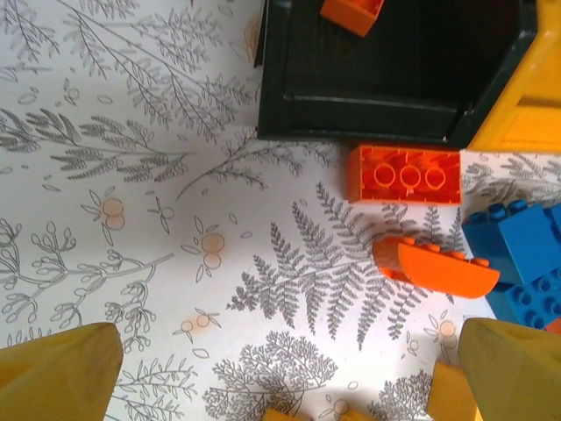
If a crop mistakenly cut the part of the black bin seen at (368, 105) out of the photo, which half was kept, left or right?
Left.
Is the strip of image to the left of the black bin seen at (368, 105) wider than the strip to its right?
Yes.
